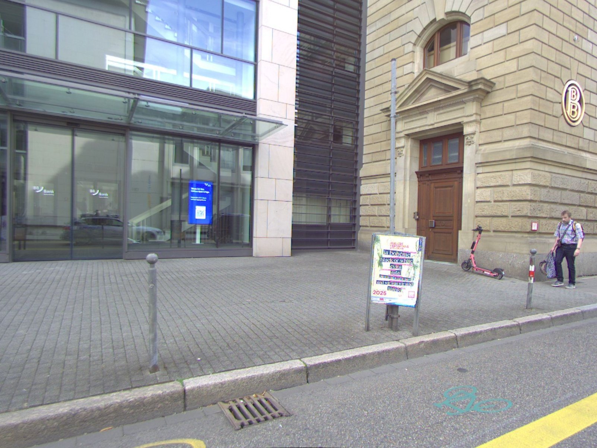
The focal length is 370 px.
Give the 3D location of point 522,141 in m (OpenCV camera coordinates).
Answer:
(5.74, -2.03, 9.29)

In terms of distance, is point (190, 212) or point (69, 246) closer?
point (69, 246)

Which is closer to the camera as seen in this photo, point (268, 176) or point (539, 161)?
point (539, 161)

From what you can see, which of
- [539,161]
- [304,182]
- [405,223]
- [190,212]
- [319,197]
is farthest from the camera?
[190,212]

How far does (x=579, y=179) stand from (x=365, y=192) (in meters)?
6.57

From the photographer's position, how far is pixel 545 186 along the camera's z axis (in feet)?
31.5

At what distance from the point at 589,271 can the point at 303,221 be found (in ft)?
30.2

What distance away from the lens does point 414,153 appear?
12.5 metres

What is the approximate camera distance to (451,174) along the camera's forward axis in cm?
1149

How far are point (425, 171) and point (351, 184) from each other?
3017 millimetres

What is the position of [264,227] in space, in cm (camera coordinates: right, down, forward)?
(-106, 10, 1144)

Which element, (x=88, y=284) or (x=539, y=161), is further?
(x=539, y=161)

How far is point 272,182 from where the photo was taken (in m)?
11.5

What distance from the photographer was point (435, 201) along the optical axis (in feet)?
39.3

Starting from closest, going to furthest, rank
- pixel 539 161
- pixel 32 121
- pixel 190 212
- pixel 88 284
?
1. pixel 88 284
2. pixel 32 121
3. pixel 539 161
4. pixel 190 212

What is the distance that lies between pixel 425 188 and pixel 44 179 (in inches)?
920

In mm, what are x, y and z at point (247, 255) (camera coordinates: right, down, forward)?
(-1528, 900, 11090)

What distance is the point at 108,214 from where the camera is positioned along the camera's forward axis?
9751mm

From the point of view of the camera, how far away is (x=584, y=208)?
1071 centimetres

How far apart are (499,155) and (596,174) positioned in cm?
409

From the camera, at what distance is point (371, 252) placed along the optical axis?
4753 mm

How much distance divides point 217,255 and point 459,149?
799 cm

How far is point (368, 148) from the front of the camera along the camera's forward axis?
1393 centimetres
